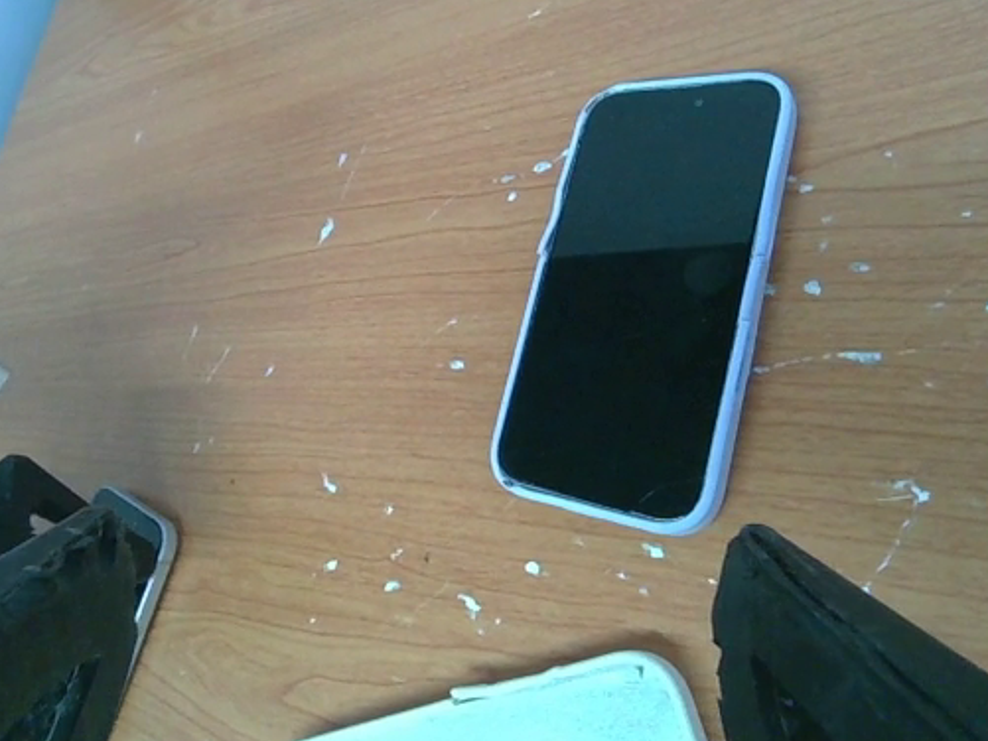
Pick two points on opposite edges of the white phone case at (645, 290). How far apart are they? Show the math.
True size ≈ 15.2 cm
Edge pixels: (597, 516), (692, 77)
Apparent size = sqrt((692 - 597)^2 + (516 - 77)^2) = 449 px
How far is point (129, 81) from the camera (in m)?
0.554
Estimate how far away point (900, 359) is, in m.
0.209
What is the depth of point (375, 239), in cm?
34.7
